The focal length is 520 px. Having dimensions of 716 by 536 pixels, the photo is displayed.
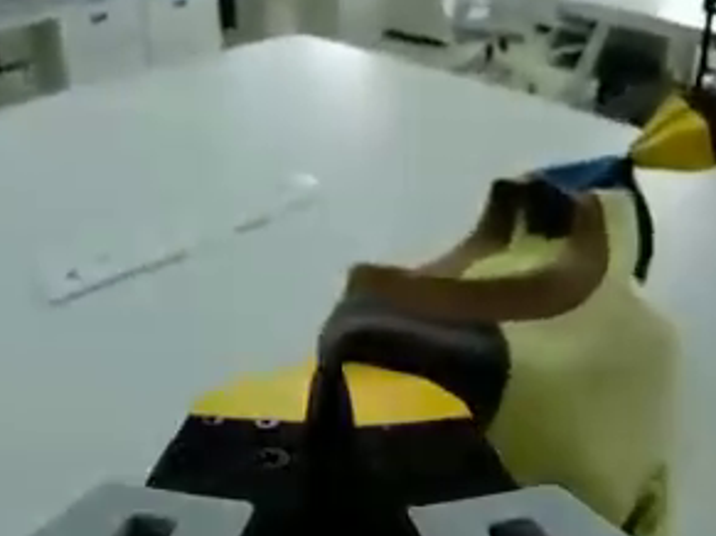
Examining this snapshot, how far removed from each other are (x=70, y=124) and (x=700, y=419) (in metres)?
0.831

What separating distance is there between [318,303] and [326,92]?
49.1 centimetres

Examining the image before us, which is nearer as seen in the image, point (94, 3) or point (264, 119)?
point (264, 119)

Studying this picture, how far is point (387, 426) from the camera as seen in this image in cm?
9.4

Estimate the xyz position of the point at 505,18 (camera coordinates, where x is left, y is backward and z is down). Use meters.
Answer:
(-1.070, -3.259, -1.697)

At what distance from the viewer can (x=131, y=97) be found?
77.2 centimetres

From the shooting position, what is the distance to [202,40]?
2.245 m

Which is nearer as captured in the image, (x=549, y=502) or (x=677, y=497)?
(x=549, y=502)

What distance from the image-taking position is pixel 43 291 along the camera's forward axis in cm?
38.6

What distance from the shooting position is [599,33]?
1.855 m

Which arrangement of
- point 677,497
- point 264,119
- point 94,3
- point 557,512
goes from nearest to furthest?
point 557,512 < point 677,497 < point 264,119 < point 94,3

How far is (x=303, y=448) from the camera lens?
0.087 meters

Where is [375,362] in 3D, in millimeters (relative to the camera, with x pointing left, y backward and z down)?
(-4, -123, 23)

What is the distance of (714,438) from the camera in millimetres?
268

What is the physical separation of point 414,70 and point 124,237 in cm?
62.1

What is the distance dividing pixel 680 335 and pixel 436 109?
1.603 feet

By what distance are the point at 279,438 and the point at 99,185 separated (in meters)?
0.533

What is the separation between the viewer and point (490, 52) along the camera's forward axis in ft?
9.573

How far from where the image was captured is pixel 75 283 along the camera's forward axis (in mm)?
396

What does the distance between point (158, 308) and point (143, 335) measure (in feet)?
0.101

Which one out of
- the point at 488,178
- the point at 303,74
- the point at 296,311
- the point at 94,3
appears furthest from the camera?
the point at 94,3

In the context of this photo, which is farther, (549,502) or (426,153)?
(426,153)

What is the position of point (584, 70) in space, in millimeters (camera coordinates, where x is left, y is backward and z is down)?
(-989, -1975, -796)
